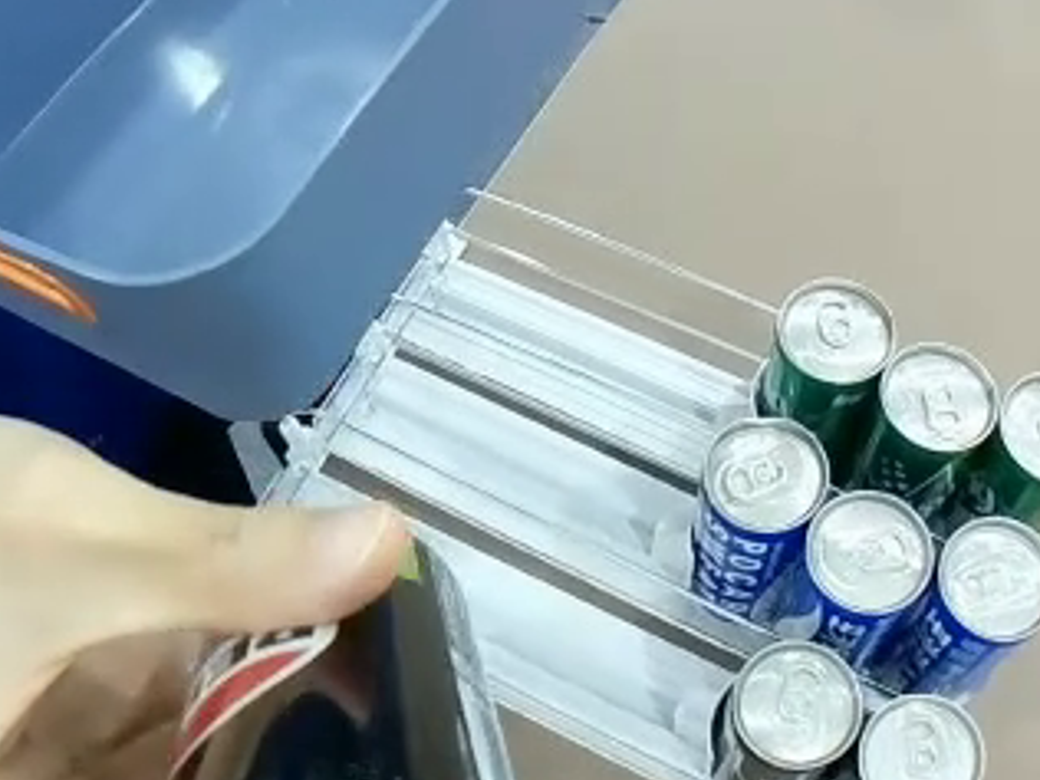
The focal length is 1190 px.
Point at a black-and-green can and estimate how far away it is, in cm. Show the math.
Position in the image: (817, 380)
Opposite edges: (767, 356), (873, 391)
Apparent size = sqrt((873 - 767)^2 + (391 - 356)^2) = 112 px
Real size ≈ 4.9 cm
Distance from the camera = focal length * real size / apparent size = 1190 * 4.9 / 112 = 52.1 cm
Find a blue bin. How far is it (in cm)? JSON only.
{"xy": [179, 110], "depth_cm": 45.5}
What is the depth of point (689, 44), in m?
0.74
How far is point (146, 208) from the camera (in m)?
0.43
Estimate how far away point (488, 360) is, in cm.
66.0
